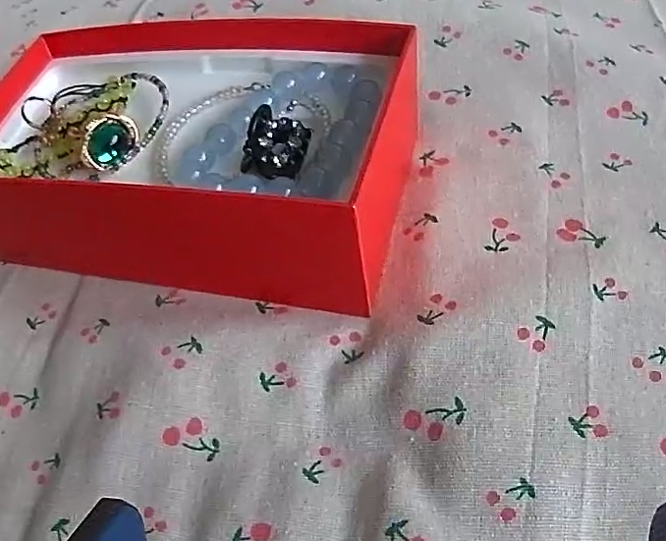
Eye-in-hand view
- How far away from the viewer does the red box at column 185, row 237 sit?
- 191 mm.
- what depth is point column 343, row 496 at
- I'd say 166 mm.
- Camera distance of point column 394, row 414?
- About 177 mm.
- Find which of point column 127, row 526 and point column 389, row 214 lies farther from the camera.
- It would be point column 389, row 214.
- camera-to-point column 372, row 66 minus camera-to-point column 224, row 429?
- Just about 31 mm.
